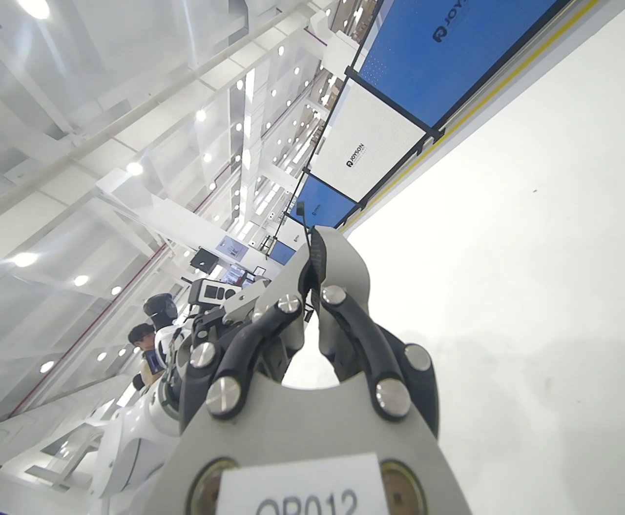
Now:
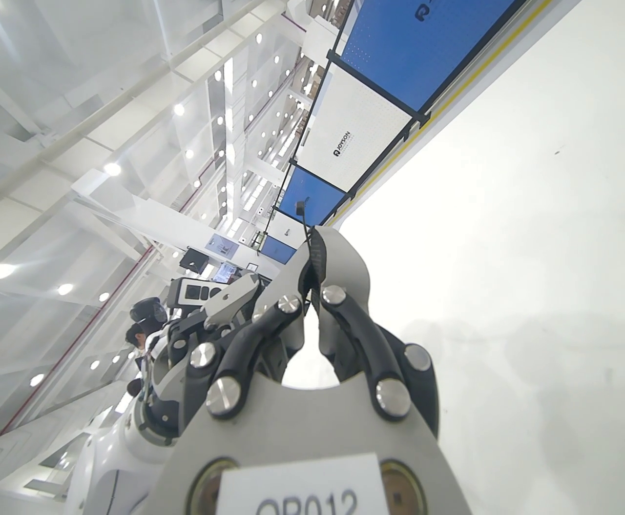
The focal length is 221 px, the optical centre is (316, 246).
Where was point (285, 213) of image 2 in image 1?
[295, 220]
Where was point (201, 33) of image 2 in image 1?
[227, 45]
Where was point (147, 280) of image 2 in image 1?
[158, 276]
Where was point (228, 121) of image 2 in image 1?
[246, 127]
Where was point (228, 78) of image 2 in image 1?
[249, 87]
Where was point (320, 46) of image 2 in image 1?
[339, 59]
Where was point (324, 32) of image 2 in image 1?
[344, 46]
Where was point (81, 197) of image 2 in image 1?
[104, 194]
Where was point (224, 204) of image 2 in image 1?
[237, 207]
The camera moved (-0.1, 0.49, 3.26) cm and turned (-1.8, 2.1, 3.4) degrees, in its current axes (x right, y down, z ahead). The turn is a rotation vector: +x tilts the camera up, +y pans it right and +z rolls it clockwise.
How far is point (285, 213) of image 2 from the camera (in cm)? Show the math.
Same point in image 1: (295, 220)
Lens distortion: small
With the camera's turn undone = (295, 220) rotated by (1.8, -2.1, -3.4) degrees = (285, 214)
Disparity in y = 214 − 213 = 1 px, too small to triangulate
Estimated depth ≈ 439.5 cm
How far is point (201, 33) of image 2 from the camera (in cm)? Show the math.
Same point in image 1: (227, 45)
Lens distortion: small
With the camera's turn undone = (227, 45) rotated by (1.8, -2.1, -3.4) degrees = (202, 35)
Disparity in y = 35 − 33 = 2 px, too small to triangulate
Estimated depth ≈ 429.7 cm
